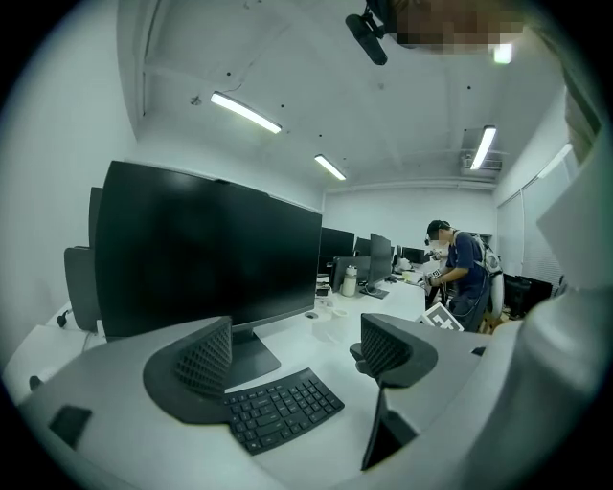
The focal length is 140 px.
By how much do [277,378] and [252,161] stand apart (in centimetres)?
374.0

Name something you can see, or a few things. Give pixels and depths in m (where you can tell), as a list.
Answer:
- black keyboard (282,411)
- person (465,272)
- large dark monitor (206,254): 0.241 m

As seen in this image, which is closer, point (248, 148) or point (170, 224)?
point (170, 224)

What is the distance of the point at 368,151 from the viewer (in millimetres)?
2991

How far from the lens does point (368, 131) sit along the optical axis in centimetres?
236.0

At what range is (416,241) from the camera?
3147 millimetres

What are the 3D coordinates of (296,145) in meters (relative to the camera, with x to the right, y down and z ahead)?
(-0.201, -2.389, 3.071)

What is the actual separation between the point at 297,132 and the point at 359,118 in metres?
1.30

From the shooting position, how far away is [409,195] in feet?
10.73

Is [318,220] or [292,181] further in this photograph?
[292,181]

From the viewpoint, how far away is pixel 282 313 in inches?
14.77

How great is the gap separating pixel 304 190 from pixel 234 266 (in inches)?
169.23

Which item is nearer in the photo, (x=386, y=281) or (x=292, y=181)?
(x=386, y=281)

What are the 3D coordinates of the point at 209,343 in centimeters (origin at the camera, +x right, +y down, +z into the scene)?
(-4.7, 4.8, 5.5)

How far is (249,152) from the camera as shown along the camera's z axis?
114.47 inches

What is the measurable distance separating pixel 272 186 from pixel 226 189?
11.710 ft

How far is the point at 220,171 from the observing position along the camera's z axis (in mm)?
2569

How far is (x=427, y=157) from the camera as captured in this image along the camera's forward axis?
2519mm
